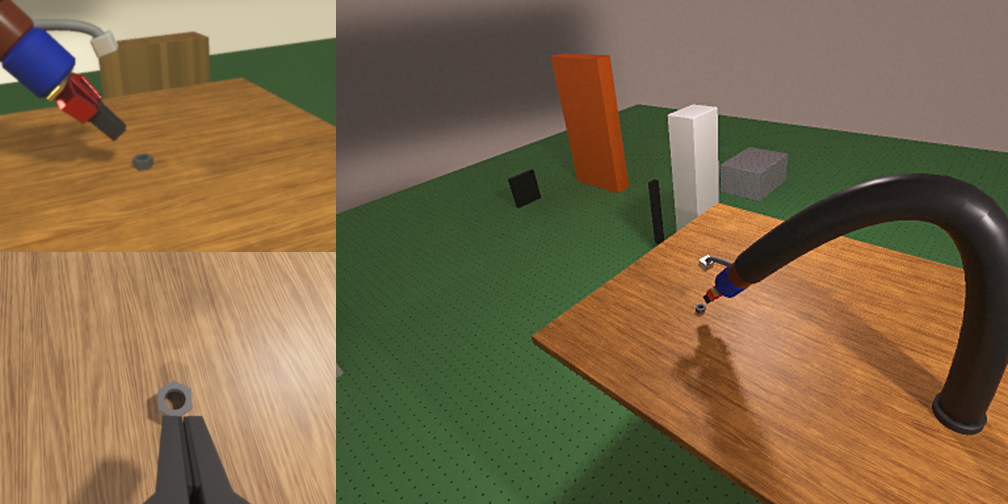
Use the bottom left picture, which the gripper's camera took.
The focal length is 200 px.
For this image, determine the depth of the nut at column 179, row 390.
The nut at column 179, row 390 sits about 0.155 meters away.
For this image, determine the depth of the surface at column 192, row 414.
The surface at column 192, row 414 sits about 0.160 meters away.
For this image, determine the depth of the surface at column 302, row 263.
The surface at column 302, row 263 sits about 0.201 meters away.
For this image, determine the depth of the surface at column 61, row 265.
The surface at column 61, row 265 sits about 0.208 meters away.
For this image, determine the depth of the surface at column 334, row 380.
The surface at column 334, row 380 sits about 0.166 meters away.
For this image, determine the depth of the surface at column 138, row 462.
The surface at column 138, row 462 sits about 0.151 meters away.
